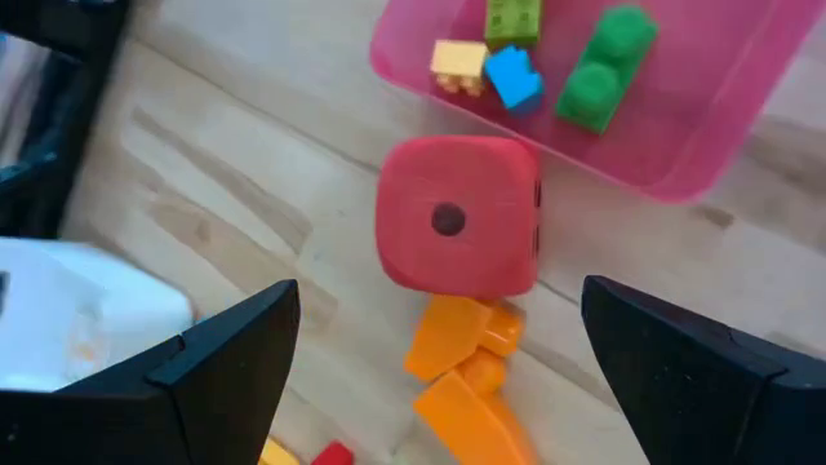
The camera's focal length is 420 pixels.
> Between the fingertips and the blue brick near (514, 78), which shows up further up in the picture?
the blue brick near (514, 78)
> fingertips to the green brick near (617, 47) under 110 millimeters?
no
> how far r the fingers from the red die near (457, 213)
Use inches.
~4.0 inches
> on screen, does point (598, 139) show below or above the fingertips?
above
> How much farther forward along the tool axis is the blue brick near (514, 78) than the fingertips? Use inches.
~6.3 inches
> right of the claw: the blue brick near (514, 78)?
yes
